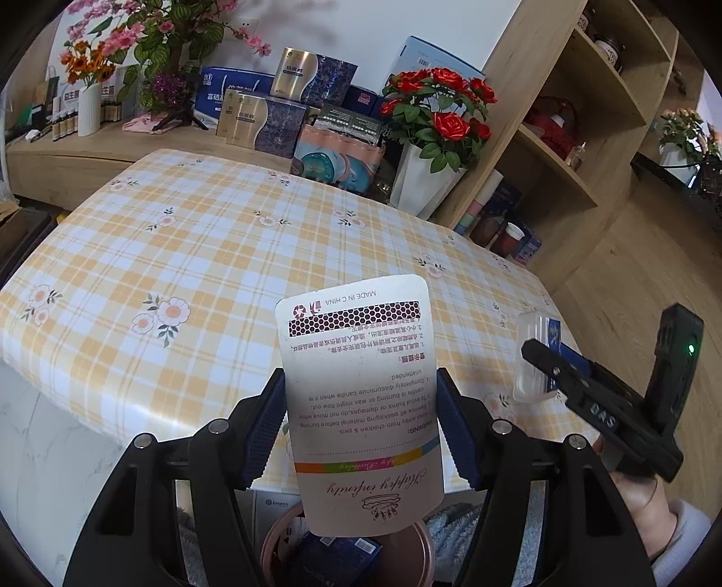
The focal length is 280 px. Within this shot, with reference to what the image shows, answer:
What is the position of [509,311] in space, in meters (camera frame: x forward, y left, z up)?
(0.545, -0.328, -0.025)

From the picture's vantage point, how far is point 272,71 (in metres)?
0.66

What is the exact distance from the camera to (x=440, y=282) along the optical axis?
50.1 centimetres

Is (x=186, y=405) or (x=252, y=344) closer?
(x=186, y=405)

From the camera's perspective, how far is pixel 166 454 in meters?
0.06

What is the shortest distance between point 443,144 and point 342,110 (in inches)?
12.39

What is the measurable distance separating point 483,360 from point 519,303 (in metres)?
0.29

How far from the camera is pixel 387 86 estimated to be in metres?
0.62

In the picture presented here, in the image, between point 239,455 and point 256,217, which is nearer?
point 239,455

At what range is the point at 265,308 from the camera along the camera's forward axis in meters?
0.31

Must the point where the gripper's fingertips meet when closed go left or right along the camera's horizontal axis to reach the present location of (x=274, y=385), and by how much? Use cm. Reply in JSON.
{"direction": "left", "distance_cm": 3.2}

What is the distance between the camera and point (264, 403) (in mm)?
85

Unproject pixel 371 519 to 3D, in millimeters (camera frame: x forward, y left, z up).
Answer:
(98, -6, -100)

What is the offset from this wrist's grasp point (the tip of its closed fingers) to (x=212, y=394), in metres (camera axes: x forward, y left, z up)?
(0.089, 0.134, -0.051)

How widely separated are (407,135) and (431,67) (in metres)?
0.32

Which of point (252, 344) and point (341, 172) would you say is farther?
point (341, 172)

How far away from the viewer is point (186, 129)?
2.164ft

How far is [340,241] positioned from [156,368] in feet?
1.13

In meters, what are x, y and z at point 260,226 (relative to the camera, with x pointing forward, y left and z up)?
(0.408, 0.156, 0.115)

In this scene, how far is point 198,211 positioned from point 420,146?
508mm

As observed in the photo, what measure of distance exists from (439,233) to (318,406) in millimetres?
629

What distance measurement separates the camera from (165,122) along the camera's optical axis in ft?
1.99

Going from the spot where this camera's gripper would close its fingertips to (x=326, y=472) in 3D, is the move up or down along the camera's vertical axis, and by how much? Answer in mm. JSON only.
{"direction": "down", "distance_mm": 39}

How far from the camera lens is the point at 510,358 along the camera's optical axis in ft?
1.41

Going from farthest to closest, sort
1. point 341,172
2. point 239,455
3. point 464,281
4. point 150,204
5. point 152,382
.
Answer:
point 341,172 > point 464,281 > point 150,204 > point 152,382 > point 239,455

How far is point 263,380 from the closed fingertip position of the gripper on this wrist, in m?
0.16

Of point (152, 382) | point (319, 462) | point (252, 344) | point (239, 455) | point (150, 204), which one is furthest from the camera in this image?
point (150, 204)
